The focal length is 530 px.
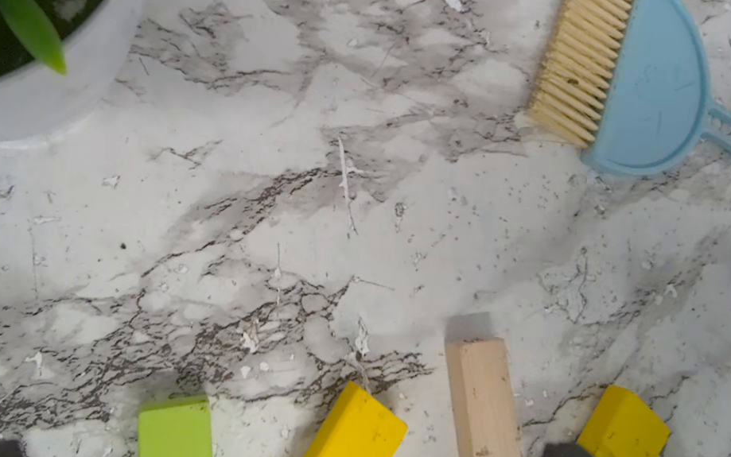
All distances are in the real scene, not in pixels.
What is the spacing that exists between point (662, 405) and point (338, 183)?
211 millimetres

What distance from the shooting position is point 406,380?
28.0 cm

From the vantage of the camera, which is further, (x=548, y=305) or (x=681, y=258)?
(x=681, y=258)

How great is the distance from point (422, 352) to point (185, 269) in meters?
0.124

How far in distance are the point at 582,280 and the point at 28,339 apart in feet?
0.920

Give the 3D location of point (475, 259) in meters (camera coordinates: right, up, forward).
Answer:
(0.054, -0.014, 0.297)

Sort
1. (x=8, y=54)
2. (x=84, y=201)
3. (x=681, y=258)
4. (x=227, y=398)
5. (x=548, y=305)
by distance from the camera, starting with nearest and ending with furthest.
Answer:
(x=8, y=54) → (x=84, y=201) → (x=227, y=398) → (x=548, y=305) → (x=681, y=258)

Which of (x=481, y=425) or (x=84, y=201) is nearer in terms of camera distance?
(x=84, y=201)

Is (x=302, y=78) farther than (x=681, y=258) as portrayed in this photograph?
No

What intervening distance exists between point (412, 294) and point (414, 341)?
0.070ft

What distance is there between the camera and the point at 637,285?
333 mm

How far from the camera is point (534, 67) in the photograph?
12.53 inches

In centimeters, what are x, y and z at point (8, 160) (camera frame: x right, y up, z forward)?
(-16.0, 2.8, 21.5)

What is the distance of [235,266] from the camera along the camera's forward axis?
0.251 m

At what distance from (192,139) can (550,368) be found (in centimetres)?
21.6

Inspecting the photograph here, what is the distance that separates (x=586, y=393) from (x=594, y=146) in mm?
124

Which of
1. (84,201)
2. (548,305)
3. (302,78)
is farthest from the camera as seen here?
(548,305)

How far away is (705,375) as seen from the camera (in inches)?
13.57

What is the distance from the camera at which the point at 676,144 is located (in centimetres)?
34.6

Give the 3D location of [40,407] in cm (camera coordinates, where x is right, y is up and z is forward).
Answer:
(-13.9, -7.2, 21.7)

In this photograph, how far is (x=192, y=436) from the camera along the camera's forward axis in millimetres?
226

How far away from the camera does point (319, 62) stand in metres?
0.272

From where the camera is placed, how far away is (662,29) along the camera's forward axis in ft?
1.134
